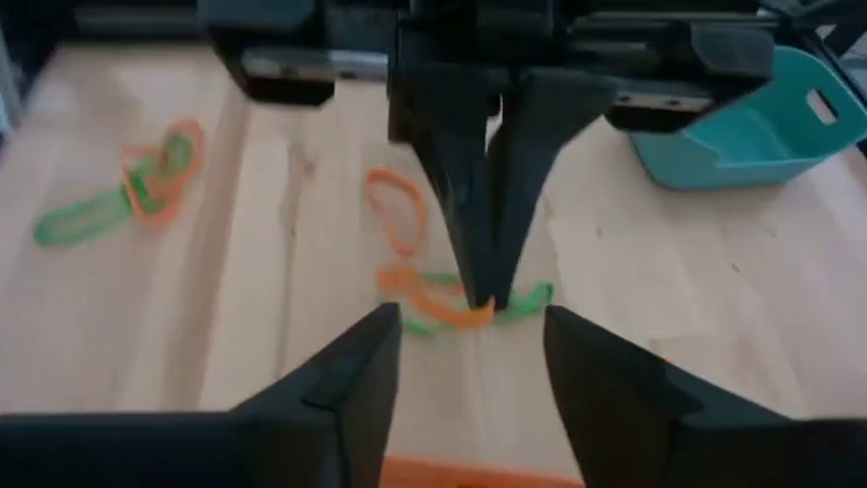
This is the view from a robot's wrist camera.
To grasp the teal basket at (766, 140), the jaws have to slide right.
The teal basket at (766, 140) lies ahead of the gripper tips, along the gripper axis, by 29.7cm.
